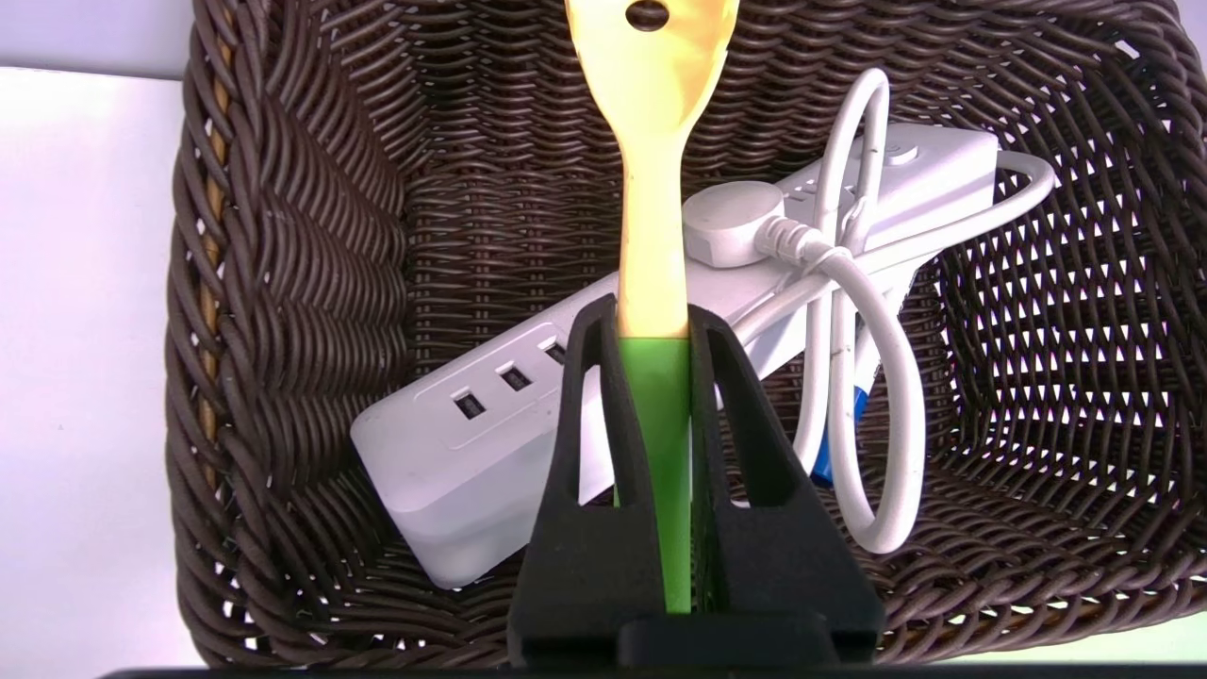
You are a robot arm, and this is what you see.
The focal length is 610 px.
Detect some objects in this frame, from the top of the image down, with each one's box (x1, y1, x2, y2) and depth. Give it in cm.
brown wicker basket: [167, 0, 1207, 668], 20.8 cm
white power strip: [352, 124, 997, 588], 14.7 cm

